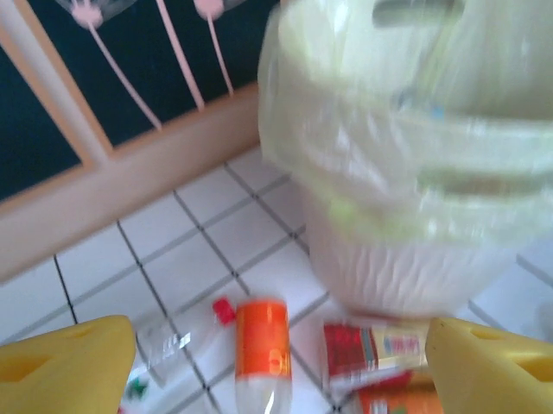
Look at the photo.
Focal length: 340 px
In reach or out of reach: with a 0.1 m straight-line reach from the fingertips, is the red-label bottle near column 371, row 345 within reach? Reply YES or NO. NO.
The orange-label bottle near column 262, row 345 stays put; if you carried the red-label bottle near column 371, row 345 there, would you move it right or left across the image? left
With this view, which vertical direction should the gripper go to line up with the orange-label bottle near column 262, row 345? down
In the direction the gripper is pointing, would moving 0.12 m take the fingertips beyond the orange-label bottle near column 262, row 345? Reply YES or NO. NO.
